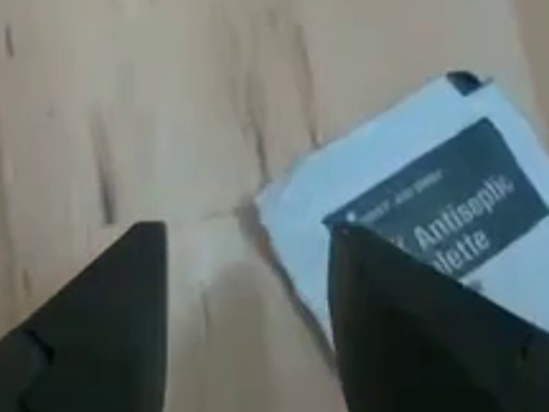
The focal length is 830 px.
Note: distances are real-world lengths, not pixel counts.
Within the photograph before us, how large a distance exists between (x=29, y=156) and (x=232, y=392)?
0.048 m

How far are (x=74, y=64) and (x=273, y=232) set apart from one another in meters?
0.042

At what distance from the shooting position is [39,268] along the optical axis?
4.85 inches

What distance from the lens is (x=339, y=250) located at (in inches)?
4.08

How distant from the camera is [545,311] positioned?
148 mm

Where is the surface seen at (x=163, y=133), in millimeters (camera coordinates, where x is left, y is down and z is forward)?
(18, -12, 133)

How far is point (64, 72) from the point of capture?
130 millimetres

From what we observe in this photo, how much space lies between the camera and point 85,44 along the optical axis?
132 millimetres

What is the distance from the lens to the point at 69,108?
129mm

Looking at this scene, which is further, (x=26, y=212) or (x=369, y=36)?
(x=369, y=36)

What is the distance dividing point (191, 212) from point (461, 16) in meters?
0.064

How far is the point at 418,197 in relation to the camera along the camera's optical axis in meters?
0.144

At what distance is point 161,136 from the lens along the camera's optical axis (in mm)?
133

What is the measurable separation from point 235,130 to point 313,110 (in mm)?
15

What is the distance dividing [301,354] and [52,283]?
4.0 centimetres

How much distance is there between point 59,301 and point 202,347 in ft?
0.167

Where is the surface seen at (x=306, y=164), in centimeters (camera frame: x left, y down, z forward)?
(-0.5, -0.7, 14.0)

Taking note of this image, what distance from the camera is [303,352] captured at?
0.134 m

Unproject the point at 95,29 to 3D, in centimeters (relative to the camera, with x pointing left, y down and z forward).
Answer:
(3.0, -2.9, 13.3)
